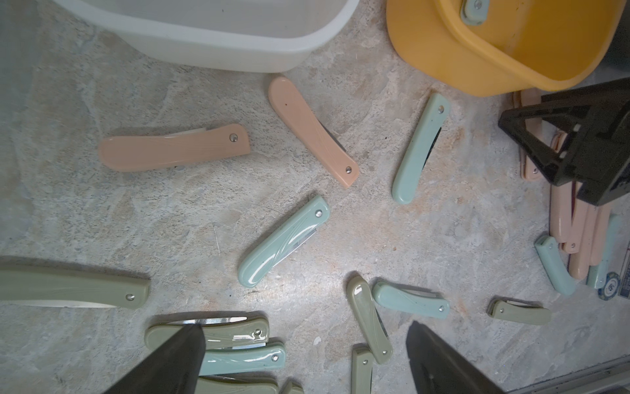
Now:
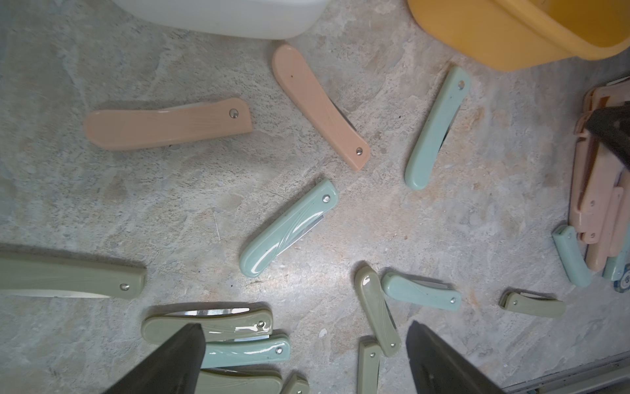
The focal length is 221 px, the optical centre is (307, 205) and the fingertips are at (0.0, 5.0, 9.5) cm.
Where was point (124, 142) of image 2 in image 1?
[134, 164]
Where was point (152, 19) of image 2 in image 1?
[161, 58]
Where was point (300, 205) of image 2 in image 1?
[294, 219]
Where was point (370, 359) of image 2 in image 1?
[363, 366]
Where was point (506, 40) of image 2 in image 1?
[476, 73]
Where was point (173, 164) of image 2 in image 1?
[177, 183]
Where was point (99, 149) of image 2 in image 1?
[111, 170]
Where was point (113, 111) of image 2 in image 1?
[124, 137]
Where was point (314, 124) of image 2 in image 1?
[306, 145]
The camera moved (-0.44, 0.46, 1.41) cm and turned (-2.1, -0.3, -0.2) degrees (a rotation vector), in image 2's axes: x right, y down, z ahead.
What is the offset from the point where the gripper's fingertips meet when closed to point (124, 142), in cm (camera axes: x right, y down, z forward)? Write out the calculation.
Match in image 1: (134, 164)
Lens distortion: small
Corrected for the turn = (134, 164) rotated by (2.1, 0.3, 0.2) degrees = (135, 155)
Parallax in y = 155 − 142 = 13 px
Pixels from centre = 155 − 205 = -50 px
Depth = (focal length × move down − pixels from centre × move ahead) ÷ parallax = (221 × 0.46 − (-50) × 1.41) ÷ 13 = (101.66 − (-70.5)) ÷ 13 = 172.16 ÷ 13 = 13.2 cm
Right of the camera ≈ -10.9 cm
Down from the camera ≈ -3.6 cm
From the fingertips = (right, down, depth) − fingertips = (-10.9, -3.6, 13.2) − (0.0, 5.0, 9.5) = (-10.9, -8.6, 3.7) cm
Is that point where the fingertips would close? no
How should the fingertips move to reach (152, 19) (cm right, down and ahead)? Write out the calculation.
Match in image 1: (161, 58)
Lens distortion: small
Corrected for the turn = (161, 58) rotated by (2.1, 0.3, 0.2) degrees = (159, 46)
Parallax in y = 46 − 19 = 27 px
Pixels from centre = 46 − 205 = -159 px
Depth = (focal length × move down − pixels from centre × move ahead) ÷ parallax = (221 × 0.46 − (-159) × 1.41) ÷ 27 = (101.66 − (-224.19)) ÷ 27 = 325.85 ÷ 27 = 12.1 cm
Right of the camera ≈ -8.5 cm
Down from the camera ≈ -9.6 cm
From the fingertips = (right, down, depth) − fingertips = (-8.5, -9.6, 12.1) − (0.0, 5.0, 9.5) = (-8.5, -14.6, 2.6) cm
Is that point where the fingertips would close? no
